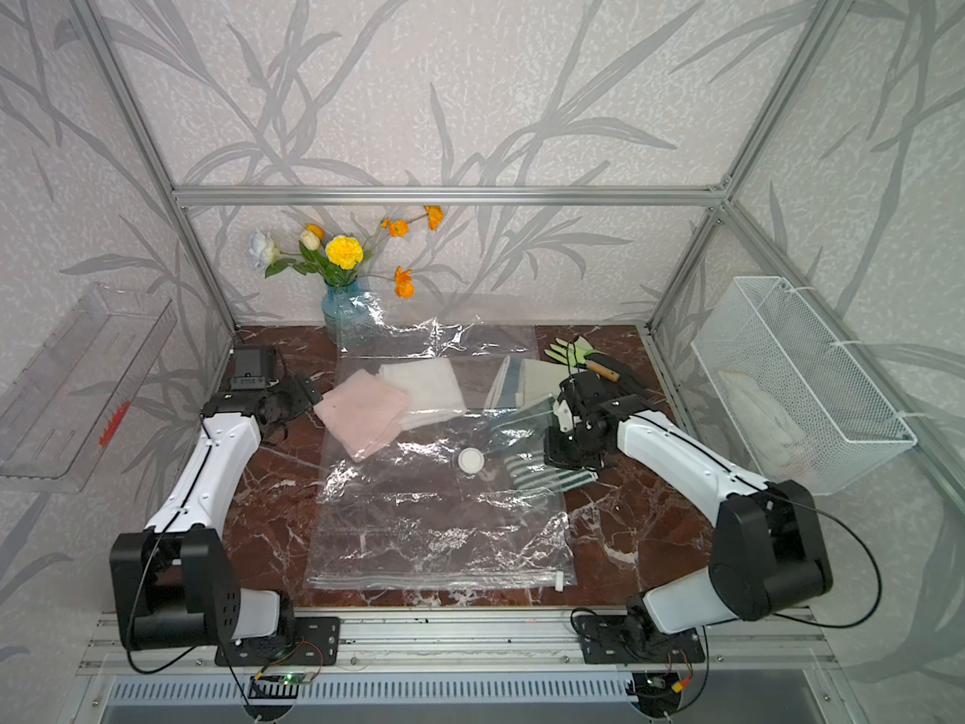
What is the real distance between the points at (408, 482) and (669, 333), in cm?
83.0
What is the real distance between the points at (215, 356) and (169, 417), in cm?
24.7
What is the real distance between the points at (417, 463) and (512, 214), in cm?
60.6
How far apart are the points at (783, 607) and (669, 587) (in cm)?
17.1
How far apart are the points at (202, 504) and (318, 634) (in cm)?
43.0
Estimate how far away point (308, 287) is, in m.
1.18
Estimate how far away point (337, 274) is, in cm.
103.1
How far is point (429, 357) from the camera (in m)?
1.11
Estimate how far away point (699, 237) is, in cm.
103.6
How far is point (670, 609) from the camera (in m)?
0.61
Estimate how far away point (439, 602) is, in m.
0.79
